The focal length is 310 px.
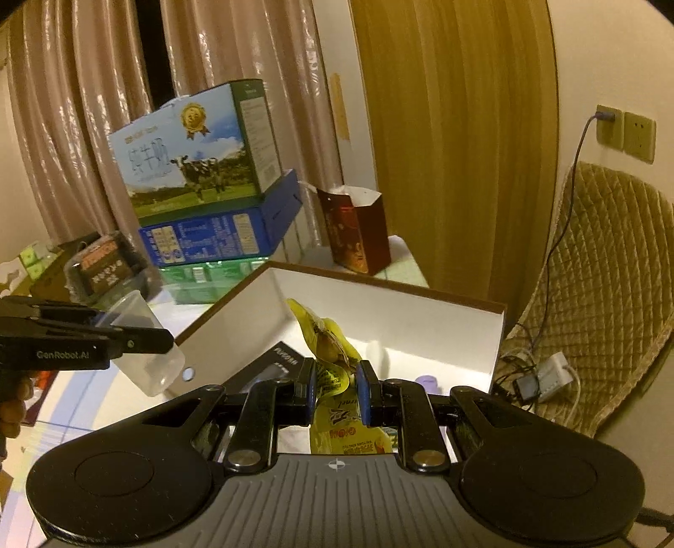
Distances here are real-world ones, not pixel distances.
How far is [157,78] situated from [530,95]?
136.5 centimetres

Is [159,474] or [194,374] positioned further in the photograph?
[194,374]

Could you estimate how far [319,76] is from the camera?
1.100 meters

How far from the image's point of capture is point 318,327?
144 millimetres

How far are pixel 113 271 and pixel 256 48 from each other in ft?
3.368

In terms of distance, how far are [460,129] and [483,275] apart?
0.398 meters

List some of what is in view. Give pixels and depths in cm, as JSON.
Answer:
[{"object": "yellow snack packet", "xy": [333, 371], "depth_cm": 13.1}]

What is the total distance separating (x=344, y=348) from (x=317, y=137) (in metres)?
1.331

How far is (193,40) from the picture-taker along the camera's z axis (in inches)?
35.55

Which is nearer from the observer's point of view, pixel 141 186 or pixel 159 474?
pixel 159 474

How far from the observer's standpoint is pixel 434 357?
15.39 inches

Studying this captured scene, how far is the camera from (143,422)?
60 millimetres

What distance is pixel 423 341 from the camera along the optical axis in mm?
385

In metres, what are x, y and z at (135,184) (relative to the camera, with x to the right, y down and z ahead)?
(-0.349, -0.179, 0.448)

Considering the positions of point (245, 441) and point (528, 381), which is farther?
point (528, 381)

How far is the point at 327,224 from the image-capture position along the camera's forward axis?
570 millimetres

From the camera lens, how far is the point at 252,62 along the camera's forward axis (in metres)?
1.016

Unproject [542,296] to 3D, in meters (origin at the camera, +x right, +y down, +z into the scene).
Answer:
(0.548, 0.029, 0.690)
